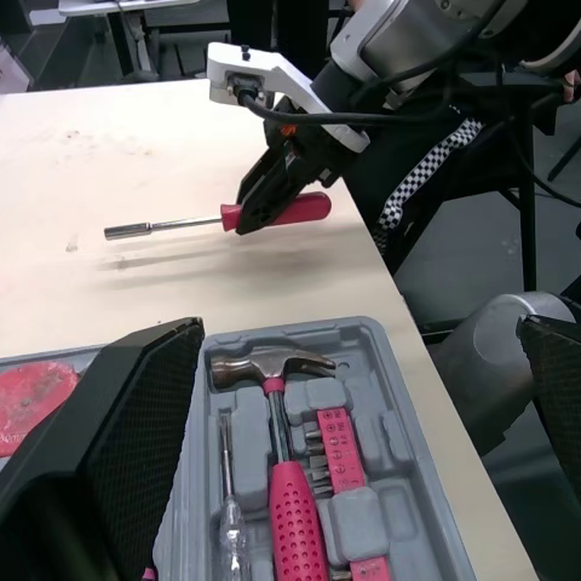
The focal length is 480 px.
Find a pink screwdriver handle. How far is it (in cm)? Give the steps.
Position in the image: (298, 541)
Endpoints: (271, 525), (317, 520)
Apparent size = √((317 − 271)² + (525 − 520)²) = 46 px
Actual size ≈ 2.1 cm
Depth = focal length × actual size / apparent size = 480 × 2.1 / 46 = 21.9 cm
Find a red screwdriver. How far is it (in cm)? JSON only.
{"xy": [309, 206], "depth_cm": 37.7}
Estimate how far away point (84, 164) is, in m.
0.497
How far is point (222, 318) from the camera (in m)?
0.335
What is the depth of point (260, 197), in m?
0.355
